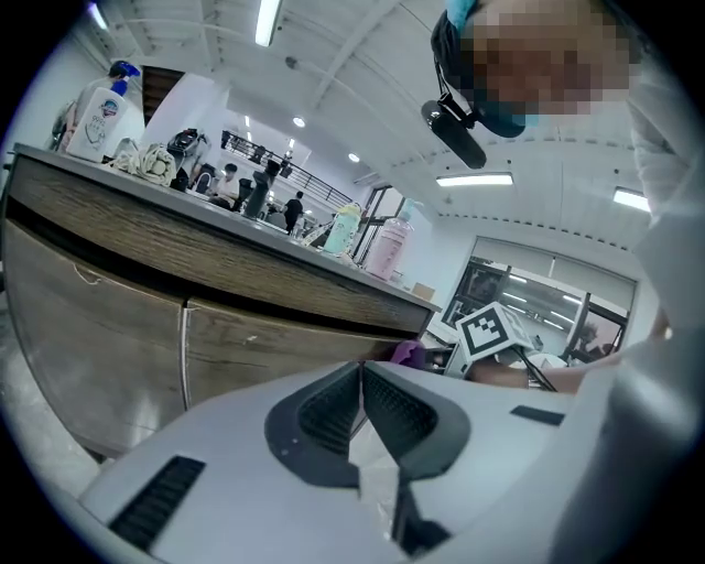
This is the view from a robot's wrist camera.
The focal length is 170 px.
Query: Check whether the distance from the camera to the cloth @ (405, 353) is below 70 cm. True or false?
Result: true
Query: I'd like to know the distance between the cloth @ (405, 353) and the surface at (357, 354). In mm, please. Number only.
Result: 97
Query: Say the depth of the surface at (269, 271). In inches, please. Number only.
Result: 5.8
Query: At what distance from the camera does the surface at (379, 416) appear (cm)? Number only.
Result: 8.5
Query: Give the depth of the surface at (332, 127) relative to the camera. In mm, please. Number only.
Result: 2226
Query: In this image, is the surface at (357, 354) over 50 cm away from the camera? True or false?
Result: false
